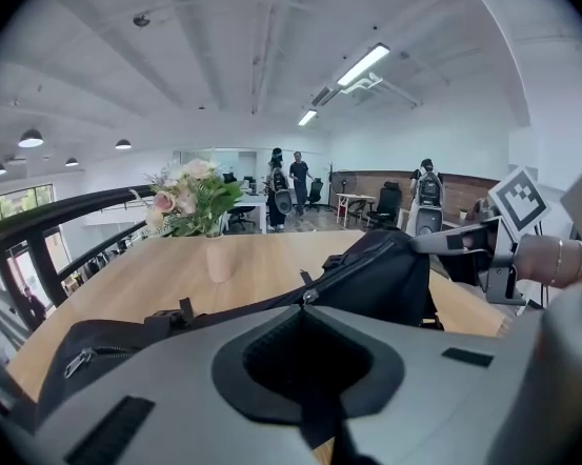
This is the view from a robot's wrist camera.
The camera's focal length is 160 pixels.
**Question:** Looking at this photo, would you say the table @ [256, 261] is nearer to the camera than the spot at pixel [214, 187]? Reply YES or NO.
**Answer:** NO

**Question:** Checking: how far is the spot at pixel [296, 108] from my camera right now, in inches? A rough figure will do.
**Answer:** 165 inches

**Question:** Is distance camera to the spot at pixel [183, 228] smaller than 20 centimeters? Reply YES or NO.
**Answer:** NO

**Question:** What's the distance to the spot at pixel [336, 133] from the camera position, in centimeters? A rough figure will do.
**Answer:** 457 centimeters

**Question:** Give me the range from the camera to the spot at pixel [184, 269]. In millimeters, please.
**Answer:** 440 millimeters

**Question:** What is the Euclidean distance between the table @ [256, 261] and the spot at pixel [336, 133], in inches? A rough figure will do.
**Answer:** 216 inches

